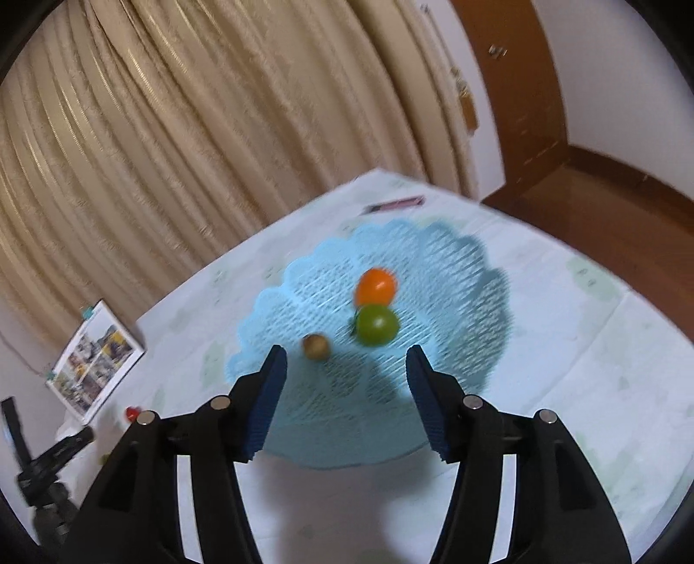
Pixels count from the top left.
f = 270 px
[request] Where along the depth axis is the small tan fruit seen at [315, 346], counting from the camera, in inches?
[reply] I'd estimate 8.7 in.
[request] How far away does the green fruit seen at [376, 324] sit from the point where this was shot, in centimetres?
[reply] 19.8 cm or so.
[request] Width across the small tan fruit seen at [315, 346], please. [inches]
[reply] About 1.0 in across.
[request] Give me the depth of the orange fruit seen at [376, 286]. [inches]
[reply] About 8.8 in.
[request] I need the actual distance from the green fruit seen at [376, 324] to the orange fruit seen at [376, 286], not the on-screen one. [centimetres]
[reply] I'd say 3.9 cm.
